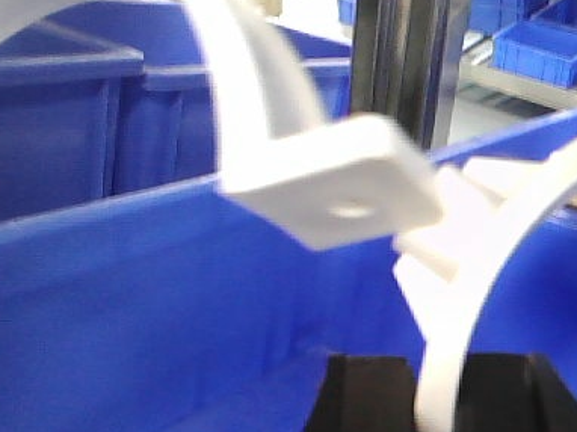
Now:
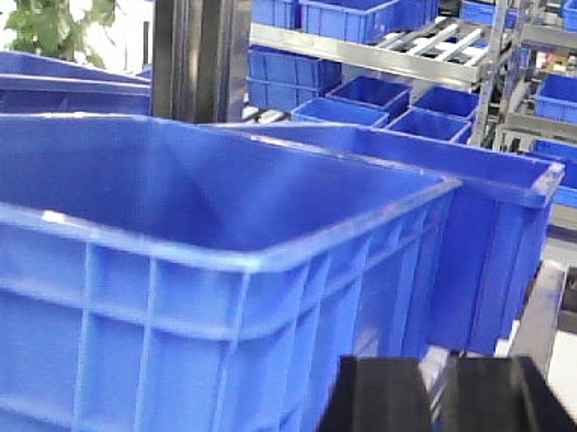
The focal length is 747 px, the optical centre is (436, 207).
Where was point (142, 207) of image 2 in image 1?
[327, 269]
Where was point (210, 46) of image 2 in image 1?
[419, 20]
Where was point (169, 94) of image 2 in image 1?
[368, 78]
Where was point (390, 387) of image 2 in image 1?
on the gripper
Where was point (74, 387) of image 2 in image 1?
out of view
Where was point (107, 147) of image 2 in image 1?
hidden
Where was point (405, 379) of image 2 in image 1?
on the gripper
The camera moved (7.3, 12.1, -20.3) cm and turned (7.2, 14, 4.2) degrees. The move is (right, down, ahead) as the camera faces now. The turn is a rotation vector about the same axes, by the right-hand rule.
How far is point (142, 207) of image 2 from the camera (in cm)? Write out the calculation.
Same point in image 1: (327, 269)
Lens distortion: small
With the camera's turn undone = (327, 269) rotated by (-7.2, -14, -4.2) degrees = (134, 389)
Disparity in y = 389 − 207 = 182 px
Pixels from centre = 389 − 207 = 182 px
Depth = (focal length × move down − pixels from centre × move ahead) / disparity = (747 × 12.1 − 182 × (-20.3)) / 182 = (9038.7 − (-3694.6)) / 182 = 12733.3 / 182 = 70.0 cm
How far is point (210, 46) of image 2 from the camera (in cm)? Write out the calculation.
Same point in image 1: (419, 20)
Lens distortion: small
With the camera's turn undone = (419, 20) rotated by (-7.2, -14, -4.2) degrees = (223, 121)
Disparity in y = 121 − 46 = 75 px
Pixels from centre = 121 − 207 = -86 px
Depth = (focal length × move down − pixels from centre × move ahead) / disparity = (747 × 12.1 − (-86) × (-20.3)) / 75 = (9038.7 − 1745.8) / 75 = 7292.9 / 75 = 97.2 cm
